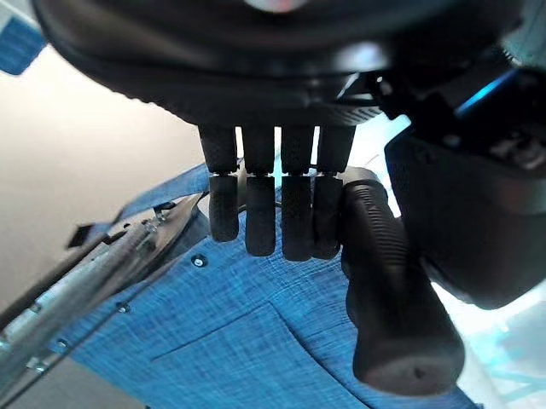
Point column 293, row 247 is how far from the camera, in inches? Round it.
Around 4 in.

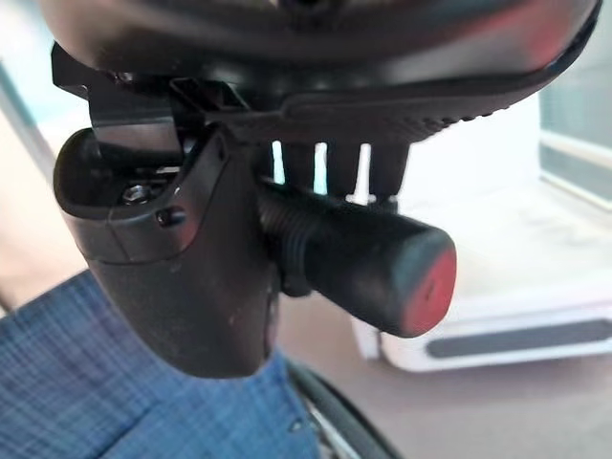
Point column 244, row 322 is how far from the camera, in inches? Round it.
Around 3 in.

